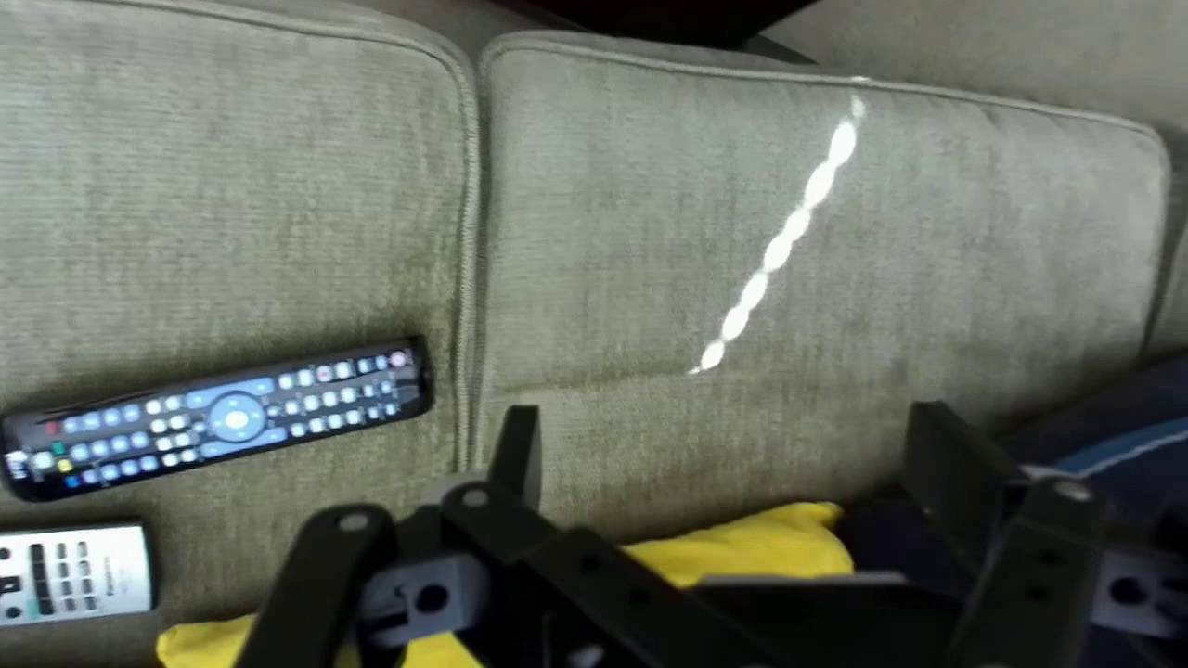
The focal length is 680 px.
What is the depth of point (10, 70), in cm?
31.9
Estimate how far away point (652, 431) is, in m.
0.46
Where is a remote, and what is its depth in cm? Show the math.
Position in the image: (125, 439)
Edges: (208, 378), (224, 460)
Apparent size = sqrt((224 - 208)**2 + (460 - 378)**2) = 84 px
Physical size ~ 4.5 cm
Distance = focal length * physical size / apparent size = 680 * 4.5 / 84 = 36.4 cm
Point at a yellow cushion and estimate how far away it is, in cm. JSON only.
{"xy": [777, 544], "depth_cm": 43.6}
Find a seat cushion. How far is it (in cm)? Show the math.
Position in the image: (802, 249)
Edges: (778, 501), (831, 75)
Apparent size = sqrt((831 - 778)**2 + (501 - 75)**2) = 429 px
Physical size ~ 30.3 cm
Distance = focal length * physical size / apparent size = 680 * 30.3 / 429 = 48.0 cm
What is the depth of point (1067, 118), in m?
0.54
